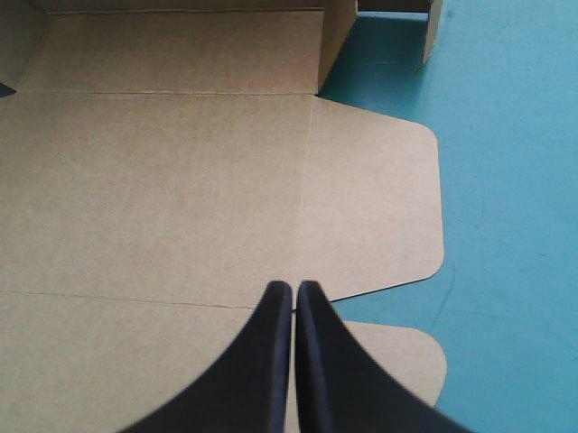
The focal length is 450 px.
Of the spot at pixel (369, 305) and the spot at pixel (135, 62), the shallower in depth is the spot at pixel (369, 305).
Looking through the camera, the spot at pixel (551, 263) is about 0.292 m away.
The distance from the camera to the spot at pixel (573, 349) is 0.268 m.
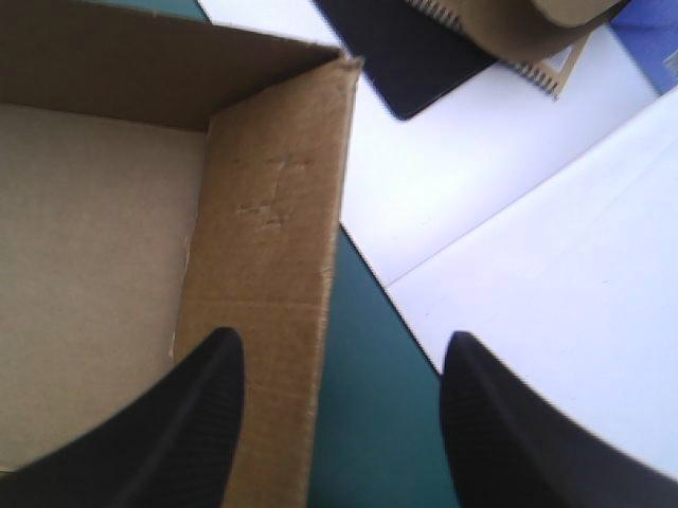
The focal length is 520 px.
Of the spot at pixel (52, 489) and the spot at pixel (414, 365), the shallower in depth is the spot at pixel (52, 489).
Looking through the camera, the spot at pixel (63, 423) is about 0.259 m away.
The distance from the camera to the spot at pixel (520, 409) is 0.086 m.
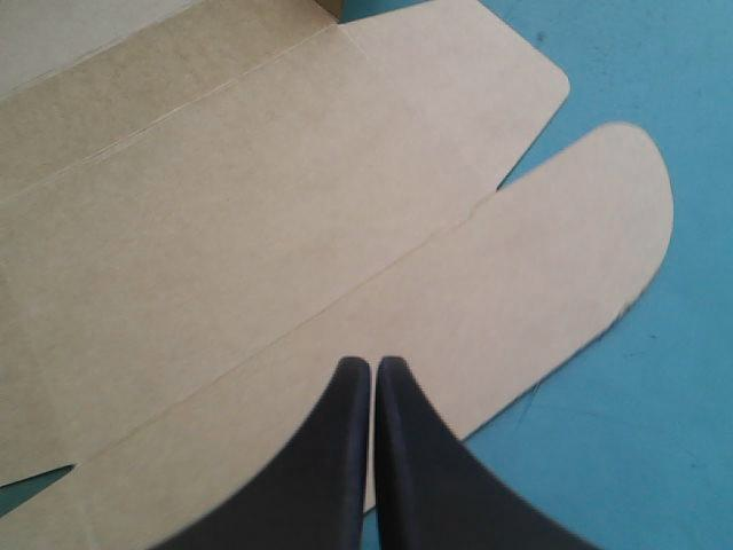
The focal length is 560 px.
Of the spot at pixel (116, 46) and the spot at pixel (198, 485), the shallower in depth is the spot at pixel (198, 485).
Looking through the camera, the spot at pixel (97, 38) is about 0.425 m away.
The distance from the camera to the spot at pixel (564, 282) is 0.318 m.
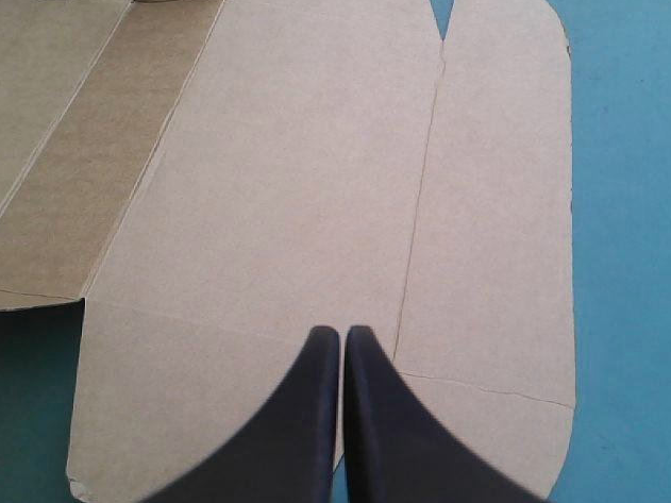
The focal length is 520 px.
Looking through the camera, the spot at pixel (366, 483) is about 0.068 m away.
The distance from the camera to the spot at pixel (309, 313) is 0.316 m.
